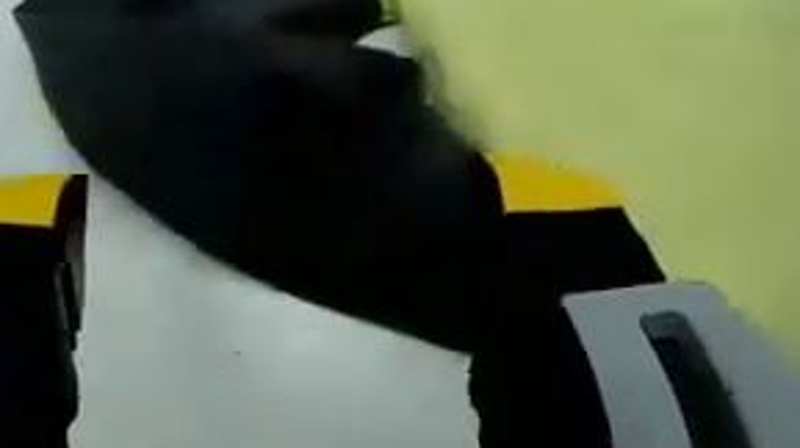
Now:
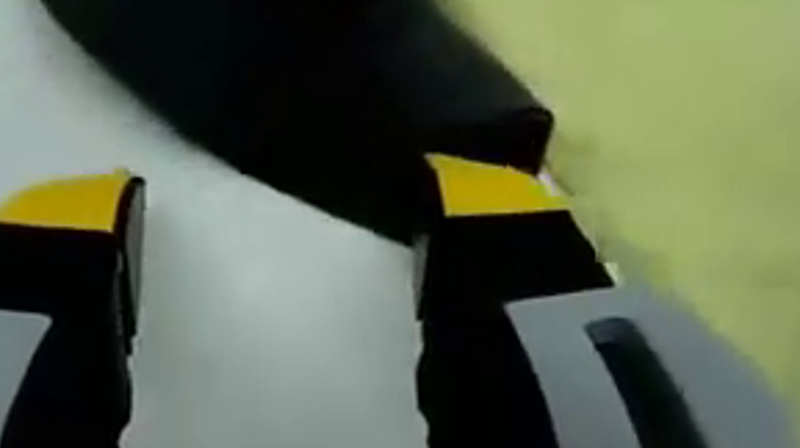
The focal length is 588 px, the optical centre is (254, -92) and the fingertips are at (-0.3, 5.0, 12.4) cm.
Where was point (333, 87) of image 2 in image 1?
[353, 209]
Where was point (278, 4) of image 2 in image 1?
[291, 138]
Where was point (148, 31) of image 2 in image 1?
[176, 171]
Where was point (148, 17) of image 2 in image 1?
[174, 159]
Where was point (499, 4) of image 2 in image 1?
[511, 105]
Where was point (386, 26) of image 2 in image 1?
[396, 148]
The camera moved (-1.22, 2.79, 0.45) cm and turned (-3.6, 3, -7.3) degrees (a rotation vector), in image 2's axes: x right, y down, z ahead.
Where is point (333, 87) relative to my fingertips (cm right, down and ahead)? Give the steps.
Match in image 1: (353, 209)
Lens distortion: too large to triangulate
Estimated depth: about 13.5 cm
Right of the camera: about 1.9 cm
Down from the camera: about 4.3 cm
From the fingertips = (right, down, depth) - fingertips = (1.9, 4.3, 13.5) - (-0.3, 5.0, 12.4) = (2.2, -0.7, 1.1) cm
Is that point where the fingertips would close? maybe
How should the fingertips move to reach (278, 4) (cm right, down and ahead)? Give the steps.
Match in image 1: (291, 138)
Lens distortion: too large to triangulate
Estimated depth: about 14.4 cm
Right of the camera = (x - centre x) * depth / focal length = (278 - 254) * 14.4 / 588 = 0.6 cm
Down from the camera = (y - centre y) * depth / focal length = (4 - (-92)) * 14.4 / 588 = 2.4 cm
From the fingertips = (right, down, depth) - fingertips = (0.6, 2.4, 14.4) - (-0.3, 5.0, 12.4) = (0.9, -2.6, 2.0) cm
Is that point where the fingertips would close? no
